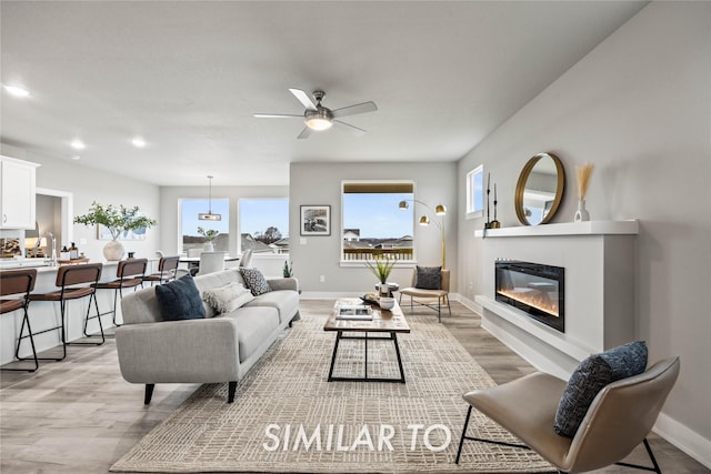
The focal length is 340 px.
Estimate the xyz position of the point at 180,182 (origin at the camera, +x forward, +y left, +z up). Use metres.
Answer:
(8.58, 4.47, 1.39)

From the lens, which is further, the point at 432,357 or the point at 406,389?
the point at 432,357

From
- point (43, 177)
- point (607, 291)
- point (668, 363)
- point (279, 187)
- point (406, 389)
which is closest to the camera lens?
point (668, 363)

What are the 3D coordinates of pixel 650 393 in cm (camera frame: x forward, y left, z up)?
(121, -106, -56)

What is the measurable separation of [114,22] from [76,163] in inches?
224

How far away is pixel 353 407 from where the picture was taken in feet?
7.61

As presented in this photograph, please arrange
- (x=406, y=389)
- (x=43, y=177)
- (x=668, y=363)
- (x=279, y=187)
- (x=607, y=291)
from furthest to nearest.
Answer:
(x=279, y=187), (x=43, y=177), (x=406, y=389), (x=607, y=291), (x=668, y=363)

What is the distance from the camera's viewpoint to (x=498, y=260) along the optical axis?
3857mm

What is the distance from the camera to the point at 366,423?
6.98 feet

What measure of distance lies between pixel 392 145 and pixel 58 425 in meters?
4.74

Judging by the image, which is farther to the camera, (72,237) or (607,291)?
(72,237)

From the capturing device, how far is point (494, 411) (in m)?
1.55

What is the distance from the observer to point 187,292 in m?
2.62

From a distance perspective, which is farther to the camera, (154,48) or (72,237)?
(72,237)

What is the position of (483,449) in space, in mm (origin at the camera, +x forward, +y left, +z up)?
(1879, -717, -1186)

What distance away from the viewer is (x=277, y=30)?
231 cm

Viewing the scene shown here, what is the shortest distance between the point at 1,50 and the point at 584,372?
167 inches

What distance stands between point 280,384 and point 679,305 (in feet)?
8.71

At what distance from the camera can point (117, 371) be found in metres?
2.96

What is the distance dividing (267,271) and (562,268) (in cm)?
755

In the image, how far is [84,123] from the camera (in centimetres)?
421

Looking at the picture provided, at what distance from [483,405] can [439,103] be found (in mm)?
2999

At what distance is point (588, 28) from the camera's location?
7.48 ft
